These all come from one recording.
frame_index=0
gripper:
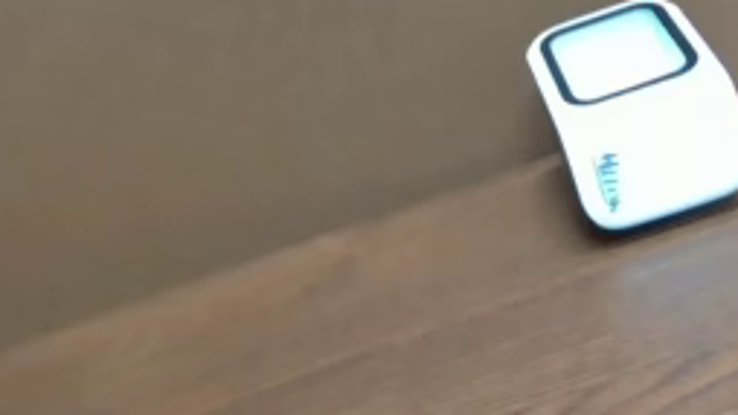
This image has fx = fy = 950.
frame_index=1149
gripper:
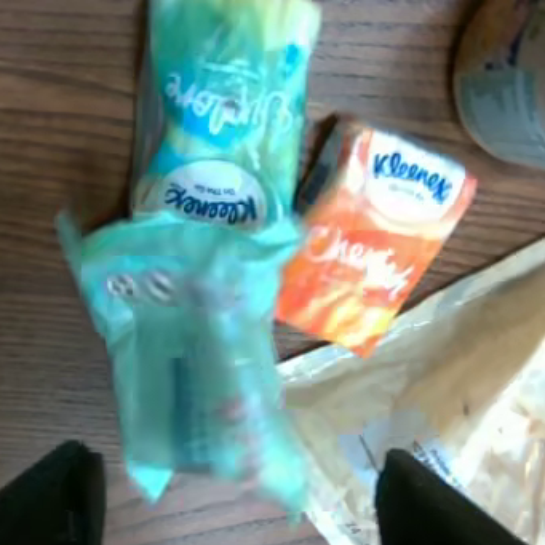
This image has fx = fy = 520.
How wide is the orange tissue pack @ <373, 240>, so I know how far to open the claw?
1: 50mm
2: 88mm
1
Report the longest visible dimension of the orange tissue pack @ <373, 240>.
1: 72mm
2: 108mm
1
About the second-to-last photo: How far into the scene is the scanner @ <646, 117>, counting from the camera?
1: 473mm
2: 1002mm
1
